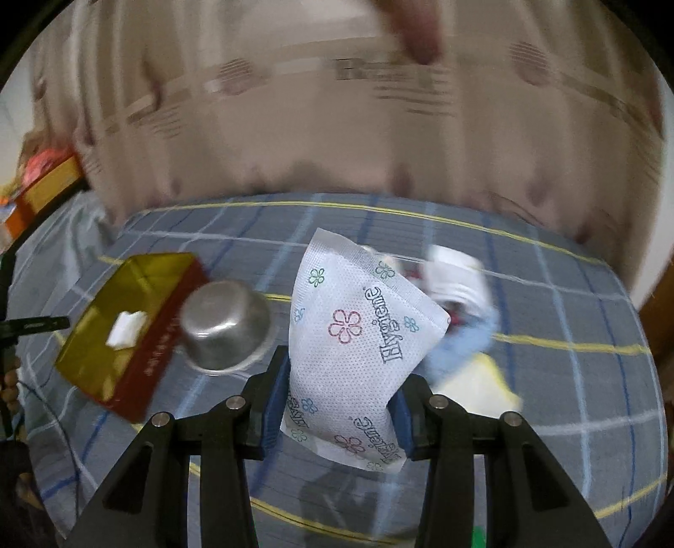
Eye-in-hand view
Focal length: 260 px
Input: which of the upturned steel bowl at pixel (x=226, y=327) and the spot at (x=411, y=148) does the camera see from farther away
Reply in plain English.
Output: Of the upturned steel bowl at pixel (x=226, y=327) and the spot at (x=411, y=148), the camera is farther from the spot at (x=411, y=148).
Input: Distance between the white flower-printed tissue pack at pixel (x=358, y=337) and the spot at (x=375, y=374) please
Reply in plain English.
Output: A straight line from the white flower-printed tissue pack at pixel (x=358, y=337) to the spot at (x=375, y=374) would be 0.015 m long.
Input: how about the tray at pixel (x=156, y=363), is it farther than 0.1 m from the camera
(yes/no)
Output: yes
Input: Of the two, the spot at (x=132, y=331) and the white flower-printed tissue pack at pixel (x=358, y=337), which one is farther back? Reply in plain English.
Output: Of the spot at (x=132, y=331) and the white flower-printed tissue pack at pixel (x=358, y=337), the more remote from the camera is the spot at (x=132, y=331).
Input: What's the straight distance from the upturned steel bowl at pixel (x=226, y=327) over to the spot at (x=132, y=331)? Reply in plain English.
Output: The distance from the upturned steel bowl at pixel (x=226, y=327) to the spot at (x=132, y=331) is 0.152 m.
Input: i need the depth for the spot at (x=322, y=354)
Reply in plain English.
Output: The z-distance from the camera to the spot at (x=322, y=354) is 0.098 m.
